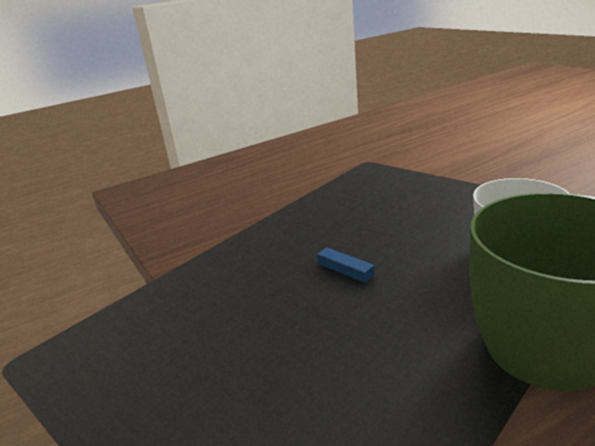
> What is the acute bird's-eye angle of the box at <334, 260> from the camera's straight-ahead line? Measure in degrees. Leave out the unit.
44
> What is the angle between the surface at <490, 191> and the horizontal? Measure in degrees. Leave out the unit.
84
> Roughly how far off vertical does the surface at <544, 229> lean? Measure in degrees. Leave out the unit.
4
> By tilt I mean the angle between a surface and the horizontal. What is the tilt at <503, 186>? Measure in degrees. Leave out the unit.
86
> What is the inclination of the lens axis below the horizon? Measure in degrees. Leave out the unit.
28
